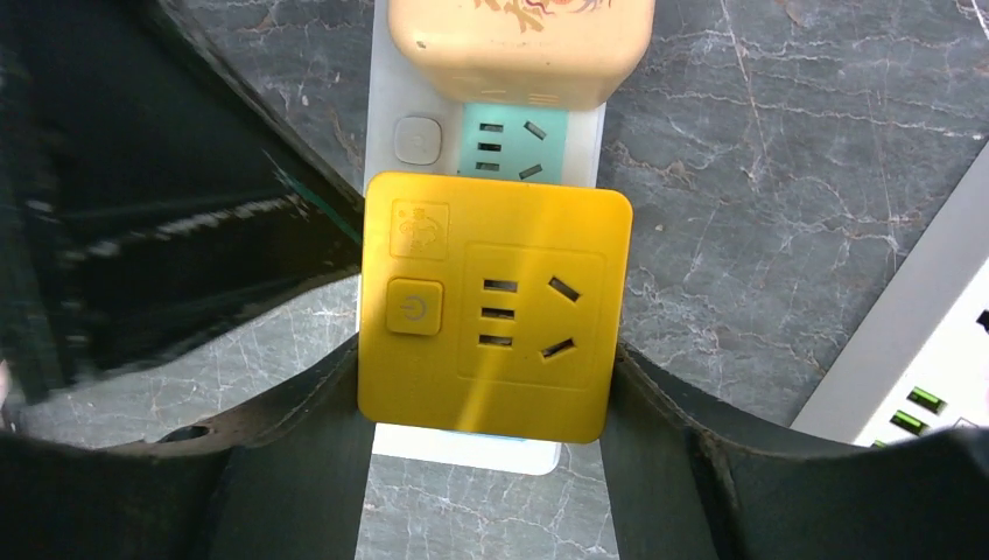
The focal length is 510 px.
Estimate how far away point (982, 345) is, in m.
0.16
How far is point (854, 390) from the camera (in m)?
0.18
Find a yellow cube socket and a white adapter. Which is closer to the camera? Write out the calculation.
Yellow cube socket: pixel (492, 274), depth ≈ 11.2 cm
White adapter: pixel (904, 385), depth ≈ 16.7 cm
Comparison: 11.2 < 16.7
Answer: yellow cube socket
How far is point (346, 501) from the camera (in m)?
0.11
